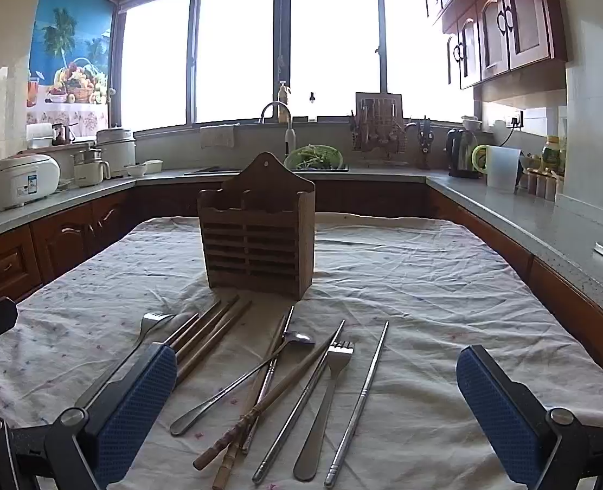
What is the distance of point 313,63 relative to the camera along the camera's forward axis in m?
1.967

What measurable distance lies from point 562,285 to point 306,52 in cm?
208.7

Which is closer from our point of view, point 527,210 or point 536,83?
point 527,210

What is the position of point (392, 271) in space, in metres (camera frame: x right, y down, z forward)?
(0.142, 0.042, 0.507)

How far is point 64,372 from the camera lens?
0.262 meters

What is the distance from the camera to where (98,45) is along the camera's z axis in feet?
5.991

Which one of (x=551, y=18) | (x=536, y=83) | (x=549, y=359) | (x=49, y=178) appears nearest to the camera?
(x=549, y=359)

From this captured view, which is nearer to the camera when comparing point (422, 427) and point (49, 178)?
point (422, 427)

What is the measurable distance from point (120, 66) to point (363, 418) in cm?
283.2

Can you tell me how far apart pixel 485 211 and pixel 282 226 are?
56.4 cm

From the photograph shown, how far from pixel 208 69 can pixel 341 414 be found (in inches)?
94.73

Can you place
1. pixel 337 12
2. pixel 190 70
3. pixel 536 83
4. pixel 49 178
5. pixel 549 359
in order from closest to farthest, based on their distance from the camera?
pixel 549 359, pixel 536 83, pixel 49 178, pixel 337 12, pixel 190 70

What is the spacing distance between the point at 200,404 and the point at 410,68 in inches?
87.90

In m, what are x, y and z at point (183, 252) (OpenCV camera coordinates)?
(-0.229, 0.015, 0.617)

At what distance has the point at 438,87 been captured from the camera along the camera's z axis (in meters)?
1.887

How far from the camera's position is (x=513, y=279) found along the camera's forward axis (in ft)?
1.489

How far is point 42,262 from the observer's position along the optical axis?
97.1cm

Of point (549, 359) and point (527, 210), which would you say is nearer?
point (549, 359)

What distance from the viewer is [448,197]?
1043 mm

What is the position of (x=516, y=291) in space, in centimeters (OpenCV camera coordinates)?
(31.0, 6.7, 40.8)

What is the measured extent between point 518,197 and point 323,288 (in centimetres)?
83.8

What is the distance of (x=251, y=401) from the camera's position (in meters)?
0.253

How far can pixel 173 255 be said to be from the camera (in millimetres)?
597
